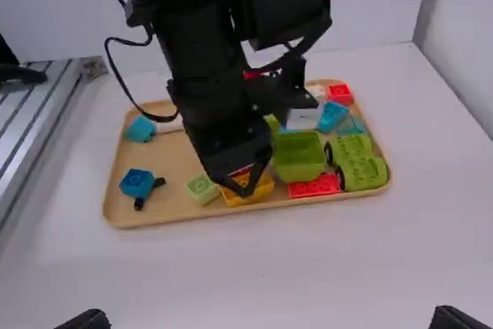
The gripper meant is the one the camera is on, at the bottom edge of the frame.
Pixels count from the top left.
from the fingertips, is the orange-yellow block at pixel (x=251, y=192) under 49 centimeters away
Answer in JSON.
Answer: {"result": true}
